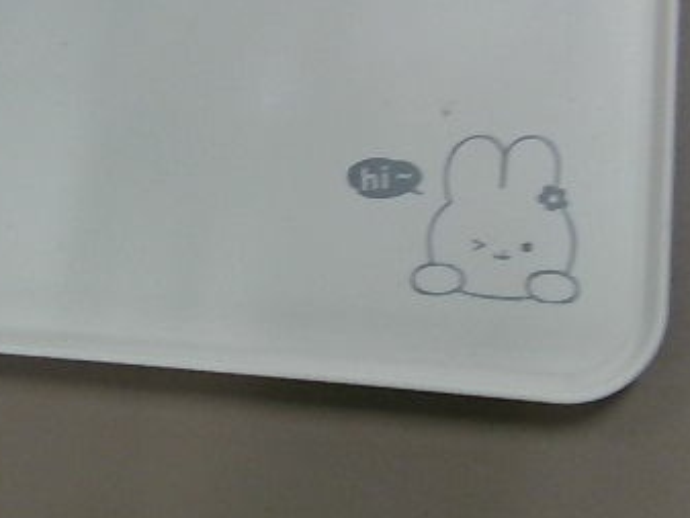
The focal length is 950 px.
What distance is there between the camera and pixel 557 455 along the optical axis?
32.4cm

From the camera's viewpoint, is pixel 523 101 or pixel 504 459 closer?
pixel 504 459

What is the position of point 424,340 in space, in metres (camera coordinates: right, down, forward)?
(0.029, 0.029, 0.340)

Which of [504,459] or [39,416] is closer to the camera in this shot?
[504,459]

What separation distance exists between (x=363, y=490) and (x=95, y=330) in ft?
0.39

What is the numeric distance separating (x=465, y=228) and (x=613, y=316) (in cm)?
6.1

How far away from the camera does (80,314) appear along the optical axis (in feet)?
1.20

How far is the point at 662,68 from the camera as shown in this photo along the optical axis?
345 mm

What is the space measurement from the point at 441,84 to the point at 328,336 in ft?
0.35

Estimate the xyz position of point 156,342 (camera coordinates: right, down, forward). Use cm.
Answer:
(-7.1, 3.1, 35.7)

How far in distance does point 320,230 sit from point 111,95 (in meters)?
0.11

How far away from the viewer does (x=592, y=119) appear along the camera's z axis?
0.35 meters

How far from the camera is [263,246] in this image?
0.36 meters

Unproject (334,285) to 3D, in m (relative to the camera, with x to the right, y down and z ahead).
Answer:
(-0.004, 0.010, 0.351)

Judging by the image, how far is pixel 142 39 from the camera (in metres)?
0.39

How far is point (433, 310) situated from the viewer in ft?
1.12

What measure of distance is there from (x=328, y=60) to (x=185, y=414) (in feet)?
0.48

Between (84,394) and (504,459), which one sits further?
(84,394)

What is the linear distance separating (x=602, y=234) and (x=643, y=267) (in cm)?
1.8

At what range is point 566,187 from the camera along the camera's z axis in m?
0.34

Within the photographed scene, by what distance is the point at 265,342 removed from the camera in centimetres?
35.1
